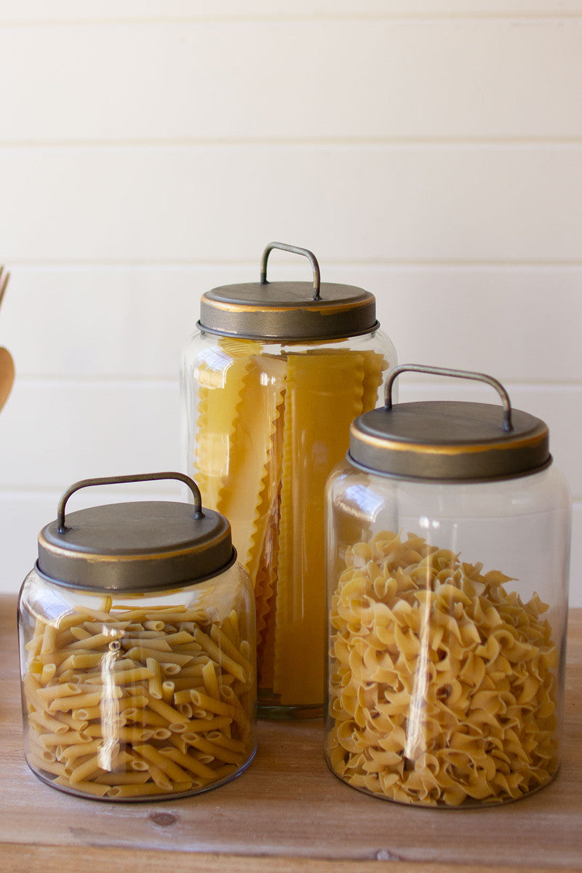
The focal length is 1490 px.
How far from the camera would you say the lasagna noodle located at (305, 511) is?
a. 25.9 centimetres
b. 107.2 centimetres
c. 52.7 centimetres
b. 107.2 centimetres
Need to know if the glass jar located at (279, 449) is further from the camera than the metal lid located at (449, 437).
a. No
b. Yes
b. Yes
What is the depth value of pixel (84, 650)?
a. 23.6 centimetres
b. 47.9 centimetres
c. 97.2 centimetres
c. 97.2 centimetres
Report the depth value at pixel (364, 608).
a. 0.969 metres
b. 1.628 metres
a. 0.969 metres
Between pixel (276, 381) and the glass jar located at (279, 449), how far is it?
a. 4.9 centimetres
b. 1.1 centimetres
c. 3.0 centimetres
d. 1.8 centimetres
a. 4.9 centimetres
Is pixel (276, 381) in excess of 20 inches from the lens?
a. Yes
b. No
a. Yes
